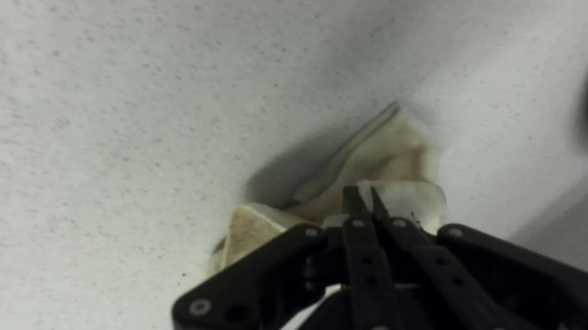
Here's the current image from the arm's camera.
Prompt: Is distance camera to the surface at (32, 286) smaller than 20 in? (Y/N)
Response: Y

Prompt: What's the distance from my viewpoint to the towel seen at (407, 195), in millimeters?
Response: 185 mm

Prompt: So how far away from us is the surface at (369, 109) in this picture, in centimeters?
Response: 24.3 cm

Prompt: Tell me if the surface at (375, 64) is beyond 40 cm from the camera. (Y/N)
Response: N

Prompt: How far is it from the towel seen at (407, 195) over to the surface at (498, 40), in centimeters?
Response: 15.5 cm

